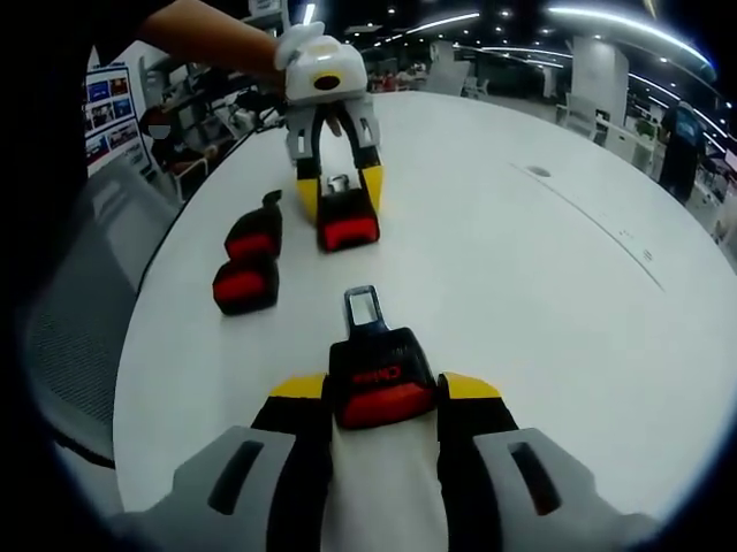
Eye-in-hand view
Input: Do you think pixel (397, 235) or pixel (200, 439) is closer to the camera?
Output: Pixel (200, 439) is in front.
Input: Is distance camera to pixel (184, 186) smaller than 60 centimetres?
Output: No.
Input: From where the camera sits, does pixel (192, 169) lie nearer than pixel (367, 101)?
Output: No.
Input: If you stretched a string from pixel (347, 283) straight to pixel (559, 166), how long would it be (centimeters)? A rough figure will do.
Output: Close to 44 centimetres.
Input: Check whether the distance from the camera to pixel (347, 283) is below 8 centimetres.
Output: No.
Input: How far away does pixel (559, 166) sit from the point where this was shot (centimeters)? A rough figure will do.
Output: That's 32 centimetres.
